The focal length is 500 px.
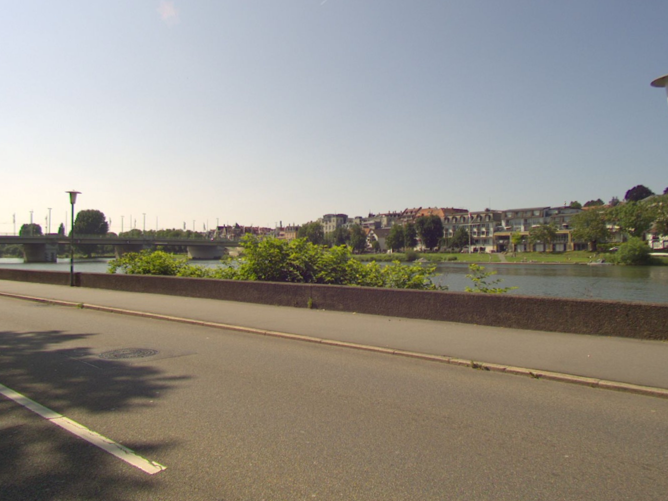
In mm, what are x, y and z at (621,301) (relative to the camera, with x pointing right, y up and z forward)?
(4627, -800, 8368)

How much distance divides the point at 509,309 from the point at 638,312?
1.98 m

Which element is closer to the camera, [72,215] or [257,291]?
[257,291]

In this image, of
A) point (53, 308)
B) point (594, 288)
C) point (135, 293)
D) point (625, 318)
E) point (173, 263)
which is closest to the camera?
point (625, 318)

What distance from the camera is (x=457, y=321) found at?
32.8ft

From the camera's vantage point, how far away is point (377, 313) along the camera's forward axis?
11134 millimetres

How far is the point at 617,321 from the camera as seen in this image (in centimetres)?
831

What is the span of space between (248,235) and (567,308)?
863 cm

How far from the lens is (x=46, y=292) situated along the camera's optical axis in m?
19.1

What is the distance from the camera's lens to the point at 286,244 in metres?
15.4

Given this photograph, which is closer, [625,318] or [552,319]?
[625,318]

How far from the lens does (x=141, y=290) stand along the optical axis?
1717cm

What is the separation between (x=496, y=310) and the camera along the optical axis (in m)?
9.49

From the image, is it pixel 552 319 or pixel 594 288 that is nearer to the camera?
pixel 552 319

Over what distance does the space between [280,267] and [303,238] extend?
1563 millimetres

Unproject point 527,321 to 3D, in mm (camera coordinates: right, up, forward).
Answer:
(3433, -1219, 9152)

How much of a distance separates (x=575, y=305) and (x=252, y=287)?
8.03m

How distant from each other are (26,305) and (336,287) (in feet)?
34.1

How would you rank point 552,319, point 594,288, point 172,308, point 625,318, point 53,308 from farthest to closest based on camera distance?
1. point 53,308
2. point 172,308
3. point 594,288
4. point 552,319
5. point 625,318

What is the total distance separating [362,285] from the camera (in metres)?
13.1

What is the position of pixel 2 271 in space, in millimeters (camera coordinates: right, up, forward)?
(-17896, -1113, 25984)

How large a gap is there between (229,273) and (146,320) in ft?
15.4

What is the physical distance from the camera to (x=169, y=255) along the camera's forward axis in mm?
19793
